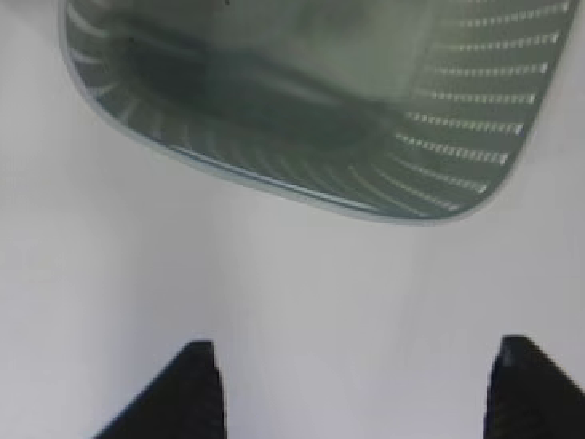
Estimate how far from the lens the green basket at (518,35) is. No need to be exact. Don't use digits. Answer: twenty-eight centimetres
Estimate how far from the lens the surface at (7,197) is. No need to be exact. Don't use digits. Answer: thirty centimetres
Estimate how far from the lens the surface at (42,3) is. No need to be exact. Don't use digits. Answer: thirty centimetres
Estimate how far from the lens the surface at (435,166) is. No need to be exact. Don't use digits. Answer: twenty-nine centimetres
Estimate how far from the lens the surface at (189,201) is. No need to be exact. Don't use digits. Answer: thirty-two centimetres
